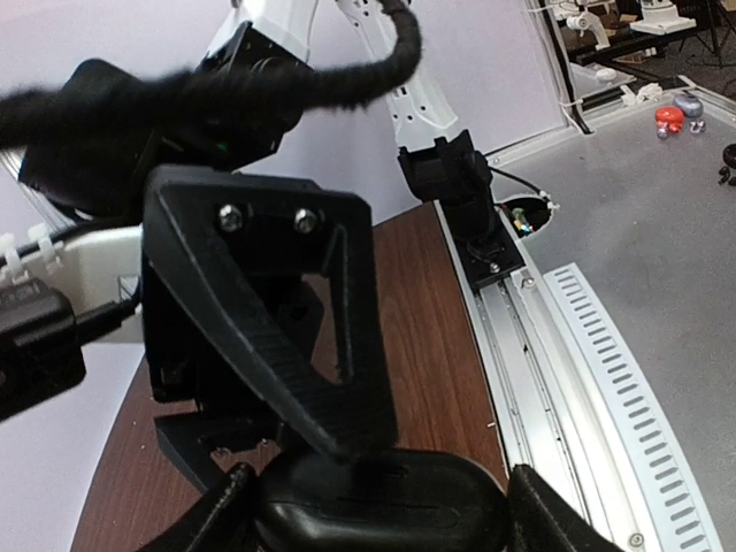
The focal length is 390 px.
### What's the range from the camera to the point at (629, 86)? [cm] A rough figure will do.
approximately 59cm

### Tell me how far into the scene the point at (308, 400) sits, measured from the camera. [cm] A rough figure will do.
approximately 7cm

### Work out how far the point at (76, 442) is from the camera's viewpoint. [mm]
approximately 544mm

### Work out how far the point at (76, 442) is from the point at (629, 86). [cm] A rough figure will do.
approximately 128cm

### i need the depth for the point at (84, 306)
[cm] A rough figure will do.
approximately 11cm

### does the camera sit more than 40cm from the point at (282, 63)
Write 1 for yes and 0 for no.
0

